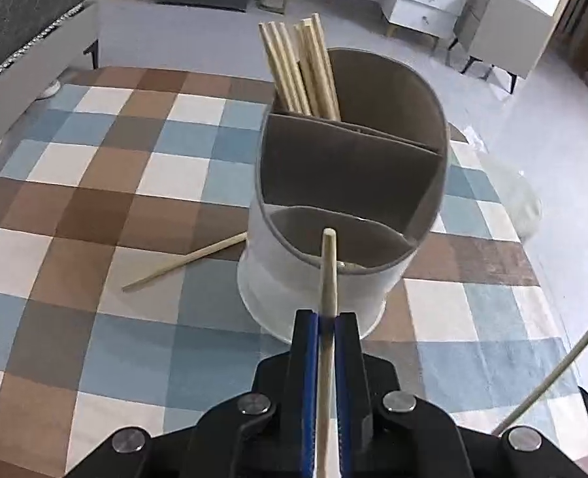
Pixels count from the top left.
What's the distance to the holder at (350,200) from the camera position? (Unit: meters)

The z-distance from the camera to the holder at (350,200) is 0.254 meters.

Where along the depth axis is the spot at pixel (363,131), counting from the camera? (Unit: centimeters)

The estimated depth of the spot at pixel (363,131) from the camera is 22.9 centimeters.

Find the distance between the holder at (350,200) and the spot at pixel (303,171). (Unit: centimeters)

Straight-line distance, the holder at (350,200) to the spot at pixel (303,171): 3.6 centimeters.

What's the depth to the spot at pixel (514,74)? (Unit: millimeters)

Along the camera's viewing axis, the spot at pixel (514,74) is 1694 millimeters out.

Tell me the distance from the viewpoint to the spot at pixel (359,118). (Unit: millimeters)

The spot at pixel (359,118) appears at a camera distance of 249 millimeters.

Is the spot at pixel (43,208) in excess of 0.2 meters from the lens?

Yes.

